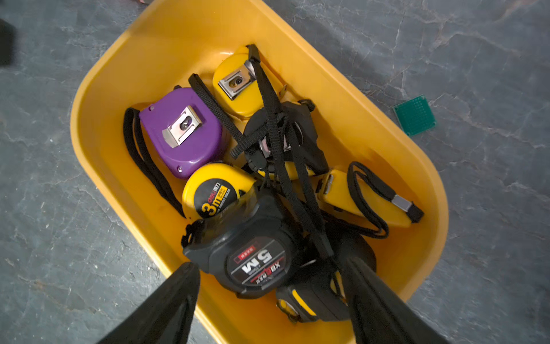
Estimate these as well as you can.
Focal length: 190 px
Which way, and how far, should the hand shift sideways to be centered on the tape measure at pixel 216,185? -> left: 1.8in
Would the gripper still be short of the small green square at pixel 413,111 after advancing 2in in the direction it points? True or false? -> true
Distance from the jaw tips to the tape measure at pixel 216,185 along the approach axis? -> approx. 2.9in
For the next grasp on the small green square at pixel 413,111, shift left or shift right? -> right
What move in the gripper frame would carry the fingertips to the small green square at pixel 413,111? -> right: 5.2in, up: 2.0in, forward: 4.8in
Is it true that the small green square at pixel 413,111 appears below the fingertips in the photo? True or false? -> false
